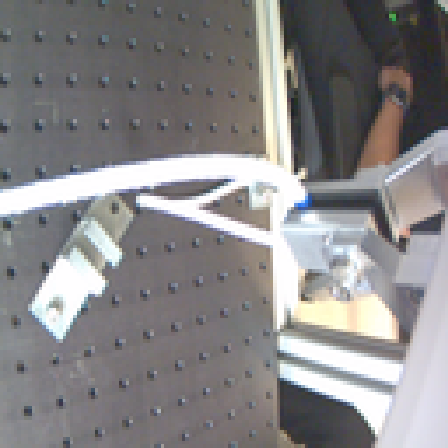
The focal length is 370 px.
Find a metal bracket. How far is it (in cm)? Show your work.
Position in the image: (75, 274)
Edge pixels: (61, 252), (103, 277)
Span in pixels = √((103 − 61)² + (277 − 252)²) = 49 px
True span ≈ 3.0 cm
Depth = focal length × true span ÷ span in pixels = 370 × 3.0 ÷ 49 = 22.7 cm
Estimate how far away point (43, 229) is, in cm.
23.2
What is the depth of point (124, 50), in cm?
26.9
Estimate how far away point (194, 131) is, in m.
0.31
